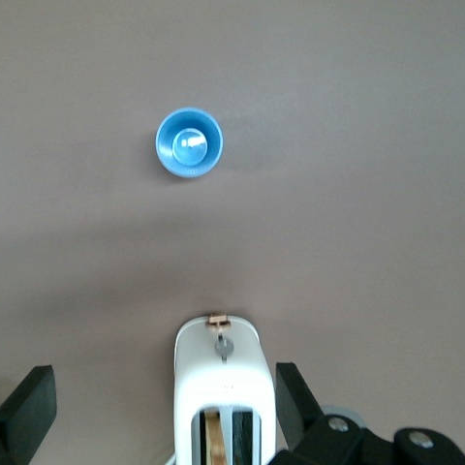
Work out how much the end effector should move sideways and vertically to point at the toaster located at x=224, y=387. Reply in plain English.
5.7 cm right and 17.1 cm down to line up with the toaster located at x=224, y=387.

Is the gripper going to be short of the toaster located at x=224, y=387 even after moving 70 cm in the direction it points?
no

